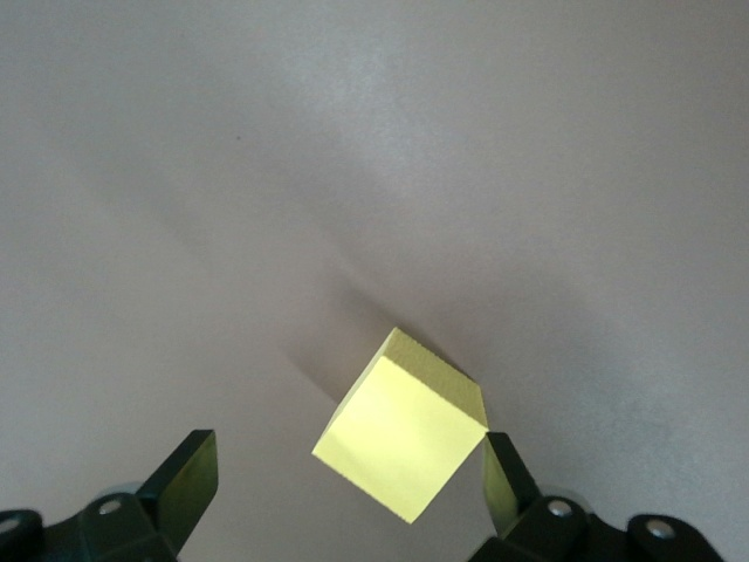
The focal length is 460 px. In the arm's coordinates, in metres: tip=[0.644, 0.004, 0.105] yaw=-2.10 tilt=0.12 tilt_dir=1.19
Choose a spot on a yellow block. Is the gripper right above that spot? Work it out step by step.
Yellow block: at (404, 439)
Spot straight below the gripper: (369, 406)
Error right in the image ≈ 0.016 m
Error up in the image ≈ -0.016 m
Image right, in the arm's axes = (cos(yaw), sin(yaw)) = (cos(-2.10), sin(-2.10)) = (-0.505, -0.863)
Image up, in the arm's axes = (-sin(yaw), cos(yaw)) = (0.863, -0.505)
Move = error right * image right + error up * image up = 0.016 * (-0.505, -0.863) + (-0.016) * (0.863, -0.505) = (-0.022, -0.006) m
New position = tip + move = (0.644, 0.004) + (-0.022, -0.006) = (0.622, -0.002) m
Distance to move = sqrt((-0.022)^2 + (-0.006)^2) = 0.023 m
Lined up (within 0.02 m)? 0.023 >= 0.02, so no
